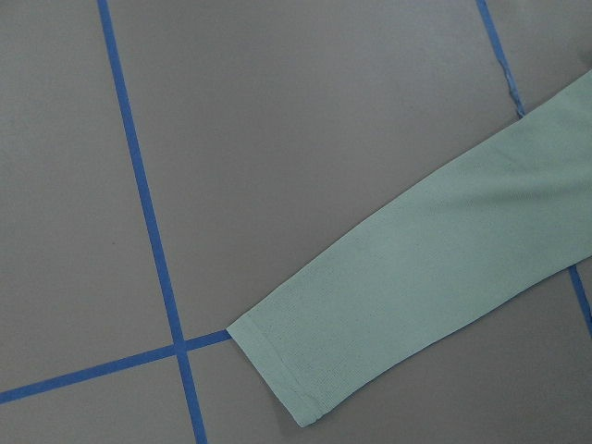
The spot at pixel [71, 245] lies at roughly 40.9 centimetres from the camera.
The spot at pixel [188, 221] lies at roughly 42.0 centimetres from the camera.
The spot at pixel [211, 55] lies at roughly 44.5 centimetres from the camera.
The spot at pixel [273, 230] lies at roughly 42.4 centimetres from the camera.
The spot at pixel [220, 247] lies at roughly 41.9 centimetres from the camera.
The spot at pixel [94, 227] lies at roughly 41.3 centimetres from the camera.
